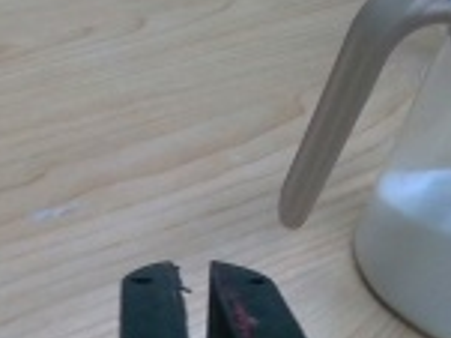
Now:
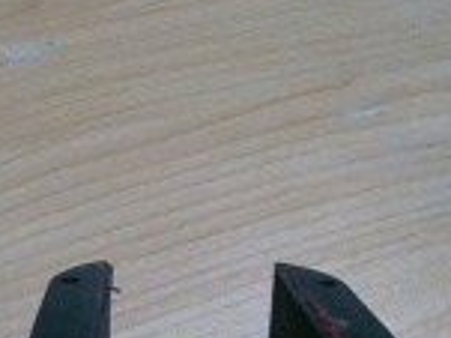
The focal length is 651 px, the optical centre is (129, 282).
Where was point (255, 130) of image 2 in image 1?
out of view
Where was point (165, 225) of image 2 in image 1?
out of view
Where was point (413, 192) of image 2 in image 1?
[83, 308]
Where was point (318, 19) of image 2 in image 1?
[24, 103]
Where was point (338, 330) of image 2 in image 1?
on the gripper
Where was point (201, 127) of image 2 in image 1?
out of view
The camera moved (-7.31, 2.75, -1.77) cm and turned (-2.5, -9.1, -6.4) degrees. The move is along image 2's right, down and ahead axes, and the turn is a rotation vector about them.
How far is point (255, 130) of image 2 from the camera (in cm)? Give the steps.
In image 1: out of view, so can't triangulate
Estimated depth: about 21.8 cm
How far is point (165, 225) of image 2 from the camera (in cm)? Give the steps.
In image 1: out of view, so can't triangulate
Estimated depth: about 18.3 cm
